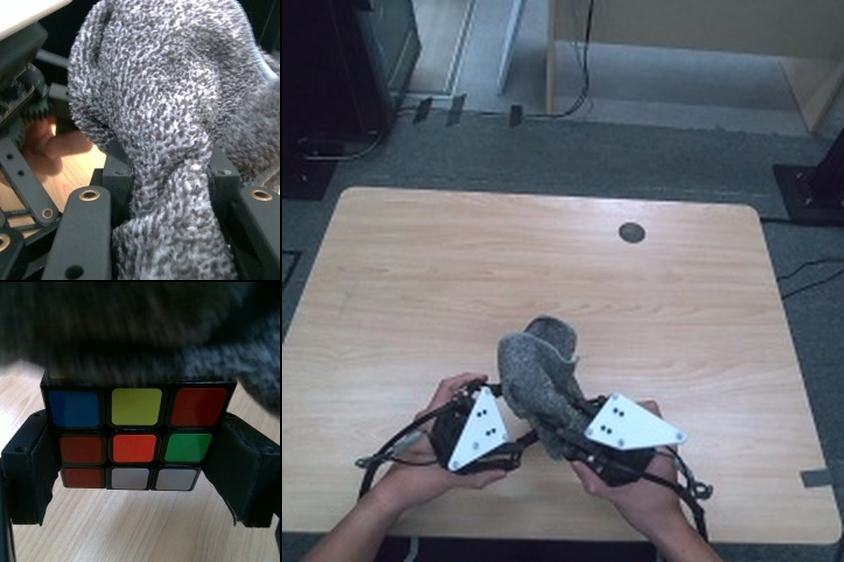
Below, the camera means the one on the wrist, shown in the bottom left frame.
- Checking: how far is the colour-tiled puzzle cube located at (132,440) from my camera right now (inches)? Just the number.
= 3.7
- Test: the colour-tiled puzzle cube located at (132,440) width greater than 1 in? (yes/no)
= Yes
